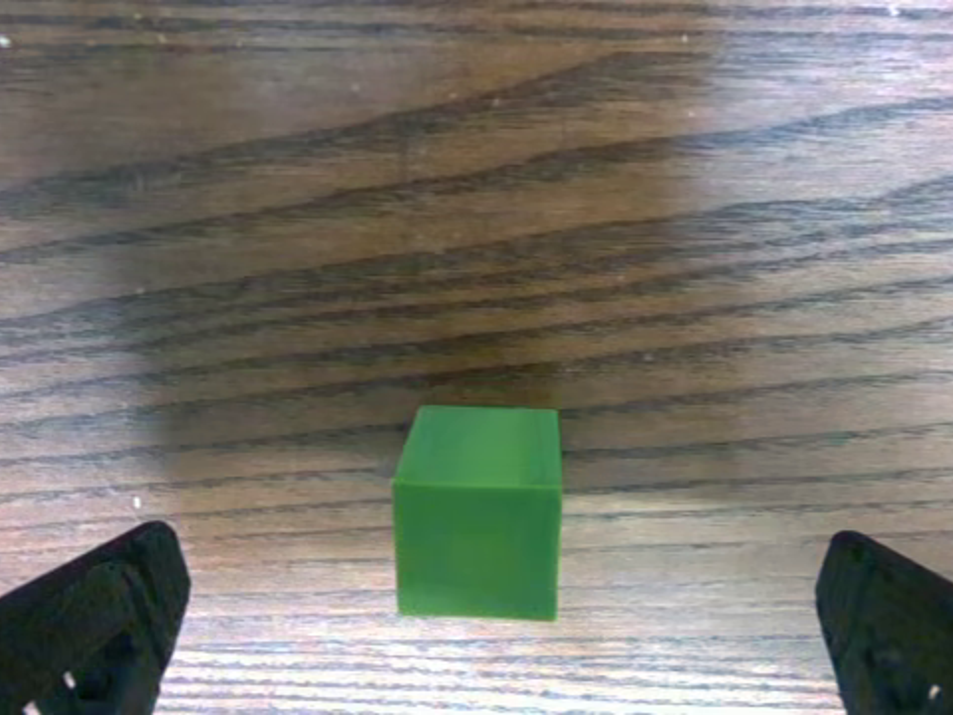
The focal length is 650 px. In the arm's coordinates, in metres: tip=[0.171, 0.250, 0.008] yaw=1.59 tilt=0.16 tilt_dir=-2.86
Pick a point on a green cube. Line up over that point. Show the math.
Green cube: at (481, 505)
Spot straight below the gripper: (497, 563)
Gap right in the picture ≈ -0.003 m
Gap up in the picture ≈ 0.010 m
Picture right, in the arm's axes = (cos(yaw), sin(yaw)) = (cos(1.59), sin(1.59)) = (-0.019, 1.000)
Picture up, in the arm's axes = (-sin(yaw), cos(yaw)) = (-1.000, -0.019)
Move = gap right × picture right + gap up × picture up = -0.003 × (-0.019, 1.000) + 0.010 × (-1.000, -0.019) = (-0.010, -0.003) m
New position = tip + move = (0.171, 0.250) + (-0.010, -0.003) = (0.161, 0.247) m
Distance to move = √((-0.010)² + (-0.003)²) = 0.010 m
Already lined up (within 0.02 m)? 0.010 < 0.02, so yes
